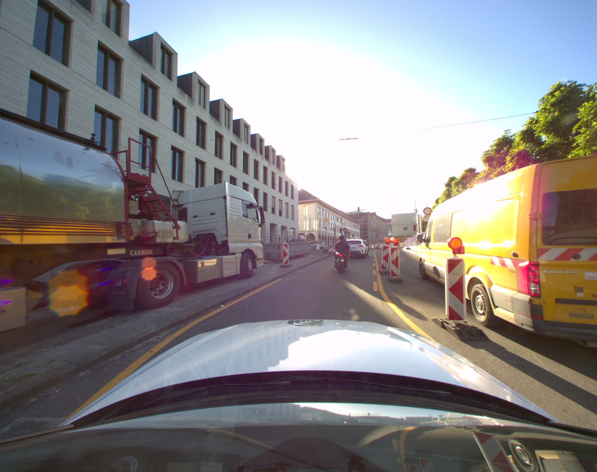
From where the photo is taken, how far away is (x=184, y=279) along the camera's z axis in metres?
5.60

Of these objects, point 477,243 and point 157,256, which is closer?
point 477,243

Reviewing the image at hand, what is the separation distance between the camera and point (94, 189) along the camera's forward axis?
13.0 ft

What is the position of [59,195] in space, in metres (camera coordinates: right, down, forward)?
(-3.75, -0.60, 3.45)

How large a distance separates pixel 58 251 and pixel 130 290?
126cm

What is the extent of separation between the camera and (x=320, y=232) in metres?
55.4

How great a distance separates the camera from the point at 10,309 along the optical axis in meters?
2.81

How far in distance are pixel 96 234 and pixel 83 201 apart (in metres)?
0.59

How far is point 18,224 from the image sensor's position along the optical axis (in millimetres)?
3022

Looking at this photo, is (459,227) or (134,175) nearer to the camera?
(459,227)

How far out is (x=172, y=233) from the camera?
18.0ft

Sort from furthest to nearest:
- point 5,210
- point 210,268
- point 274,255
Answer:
point 274,255, point 210,268, point 5,210

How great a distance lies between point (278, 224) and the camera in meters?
34.3

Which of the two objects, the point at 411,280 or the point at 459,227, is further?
the point at 411,280

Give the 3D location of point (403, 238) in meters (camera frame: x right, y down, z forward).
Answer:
(22.56, 0.83, 49.85)

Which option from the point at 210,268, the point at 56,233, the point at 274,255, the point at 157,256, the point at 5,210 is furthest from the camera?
the point at 274,255

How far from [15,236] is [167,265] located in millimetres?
2299

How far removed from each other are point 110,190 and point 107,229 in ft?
2.37

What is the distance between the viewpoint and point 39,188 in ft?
10.5

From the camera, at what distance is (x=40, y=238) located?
3247 mm

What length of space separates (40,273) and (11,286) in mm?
480

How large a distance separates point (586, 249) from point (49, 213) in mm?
7190

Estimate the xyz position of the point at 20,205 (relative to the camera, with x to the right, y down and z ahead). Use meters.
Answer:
(-3.88, -0.40, 3.07)
